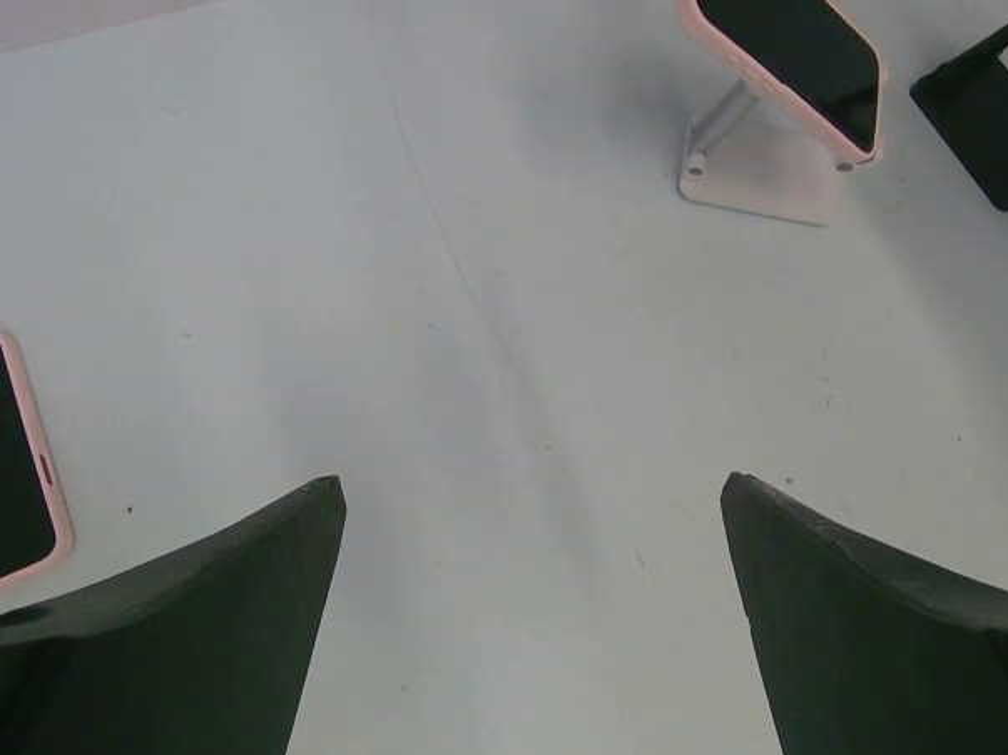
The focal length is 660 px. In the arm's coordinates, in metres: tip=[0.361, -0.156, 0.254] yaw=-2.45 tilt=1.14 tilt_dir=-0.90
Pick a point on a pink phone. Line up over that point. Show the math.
Pink phone: pixel (786, 59)
Spot straight below the gripper: (523, 543)
Gap right in the image ≈ 0.132 m
Gap up in the image ≈ 0.232 m
Image right, in the arm's axes = (cos(yaw), sin(yaw)) = (cos(-2.45), sin(-2.45)) = (-0.770, -0.638)
Image up, in the arm's axes = (-sin(yaw), cos(yaw)) = (0.638, -0.770)
Move = gap right × image right + gap up × image up = 0.132 × (-0.770, -0.638) + 0.232 × (0.638, -0.770) = (0.046, -0.263) m
New position = tip + move = (0.361, -0.156) + (0.046, -0.263) = (0.407, -0.419) m
Distance to move = √(0.046² + (-0.263)²) = 0.267 m
Lined up already (within 0.02 m)? 0.267 ≥ 0.02, so no
